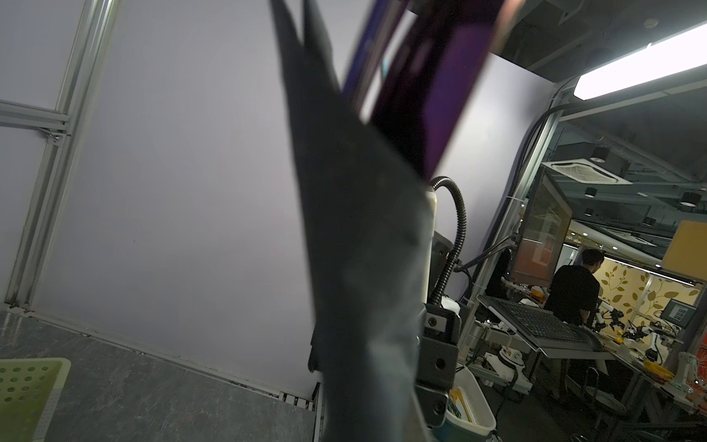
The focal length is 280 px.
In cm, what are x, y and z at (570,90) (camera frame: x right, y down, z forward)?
(51.2, -28.7, 61.7)

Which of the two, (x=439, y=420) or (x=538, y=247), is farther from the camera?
(x=538, y=247)

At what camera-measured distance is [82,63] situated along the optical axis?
60.5 centimetres

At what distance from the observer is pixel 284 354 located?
740 millimetres

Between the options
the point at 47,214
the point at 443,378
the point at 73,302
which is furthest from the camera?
the point at 73,302

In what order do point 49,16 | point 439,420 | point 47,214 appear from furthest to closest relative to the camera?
point 47,214 → point 49,16 → point 439,420

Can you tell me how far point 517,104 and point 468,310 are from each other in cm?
51.1

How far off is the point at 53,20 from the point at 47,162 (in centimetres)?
26.6

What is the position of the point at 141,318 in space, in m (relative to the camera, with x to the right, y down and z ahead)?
(-0.516, 0.220, 0.713)

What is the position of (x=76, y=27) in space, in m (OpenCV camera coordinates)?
(-0.572, -0.376, 0.593)

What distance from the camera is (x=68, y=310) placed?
0.706 metres

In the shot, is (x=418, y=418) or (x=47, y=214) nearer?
(x=418, y=418)

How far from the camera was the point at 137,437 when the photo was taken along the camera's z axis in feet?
1.657

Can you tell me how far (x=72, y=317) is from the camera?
708 millimetres

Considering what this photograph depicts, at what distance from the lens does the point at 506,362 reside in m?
1.216

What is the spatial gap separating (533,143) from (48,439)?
1.064m

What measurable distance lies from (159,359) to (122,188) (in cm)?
37.7

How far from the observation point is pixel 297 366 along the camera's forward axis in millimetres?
746

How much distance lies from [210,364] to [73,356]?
257 mm

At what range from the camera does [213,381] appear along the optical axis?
658mm

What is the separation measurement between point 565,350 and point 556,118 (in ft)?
1.701

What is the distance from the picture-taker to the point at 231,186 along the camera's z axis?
2.234 ft

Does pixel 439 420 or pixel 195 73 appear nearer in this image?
pixel 439 420
